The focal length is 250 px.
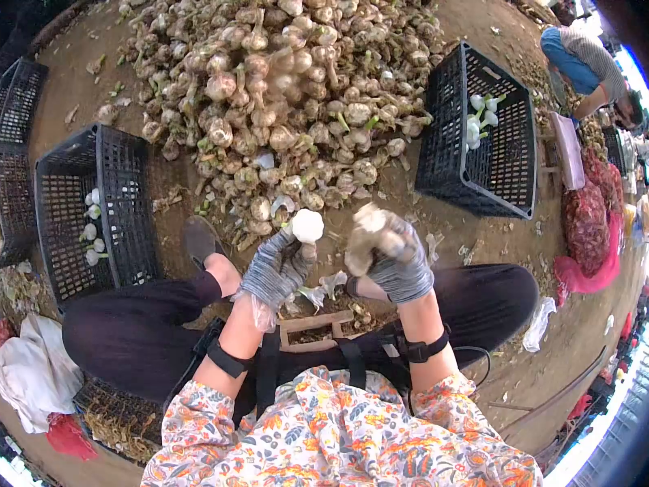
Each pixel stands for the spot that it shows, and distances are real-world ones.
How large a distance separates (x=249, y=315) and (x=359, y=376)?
0.661 feet

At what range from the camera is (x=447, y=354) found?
1.023 feet

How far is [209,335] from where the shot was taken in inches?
12.46

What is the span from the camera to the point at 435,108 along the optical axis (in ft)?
2.026

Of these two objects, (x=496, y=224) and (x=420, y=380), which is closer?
(x=420, y=380)

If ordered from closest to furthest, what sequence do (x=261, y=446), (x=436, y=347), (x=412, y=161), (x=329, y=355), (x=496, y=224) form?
(x=261, y=446) < (x=436, y=347) < (x=329, y=355) < (x=412, y=161) < (x=496, y=224)

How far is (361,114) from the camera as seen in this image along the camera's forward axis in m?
0.512

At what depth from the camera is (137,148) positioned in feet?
1.683

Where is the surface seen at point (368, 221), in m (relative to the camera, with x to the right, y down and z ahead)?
(0.041, -0.021, 0.235)

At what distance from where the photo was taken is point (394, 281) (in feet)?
0.967

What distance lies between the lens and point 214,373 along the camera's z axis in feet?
0.924

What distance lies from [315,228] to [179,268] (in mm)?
489

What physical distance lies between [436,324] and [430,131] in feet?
1.868

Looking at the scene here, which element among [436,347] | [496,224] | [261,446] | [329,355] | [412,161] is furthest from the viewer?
[496,224]

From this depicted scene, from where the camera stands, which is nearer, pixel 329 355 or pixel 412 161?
pixel 329 355

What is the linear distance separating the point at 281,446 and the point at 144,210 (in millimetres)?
667

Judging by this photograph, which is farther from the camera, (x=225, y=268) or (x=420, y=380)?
(x=225, y=268)

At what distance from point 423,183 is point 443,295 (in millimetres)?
382

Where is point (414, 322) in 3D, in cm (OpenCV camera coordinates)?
(12.6, 10.8, 31.7)

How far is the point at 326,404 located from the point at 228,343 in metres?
0.154

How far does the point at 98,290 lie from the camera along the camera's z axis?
55.2cm

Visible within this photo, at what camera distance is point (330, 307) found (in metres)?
0.677

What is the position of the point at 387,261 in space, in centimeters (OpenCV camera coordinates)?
(7.5, 2.2, 29.2)
